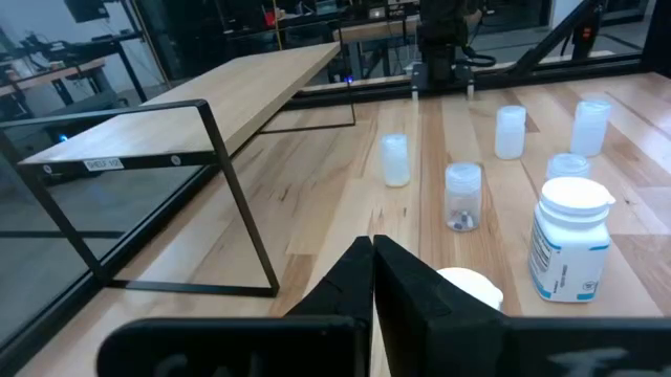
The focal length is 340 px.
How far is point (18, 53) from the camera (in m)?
2.94
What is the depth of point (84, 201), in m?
2.38
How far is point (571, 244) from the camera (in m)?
0.22
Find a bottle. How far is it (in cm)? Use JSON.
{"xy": [569, 231], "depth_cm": 22.4}
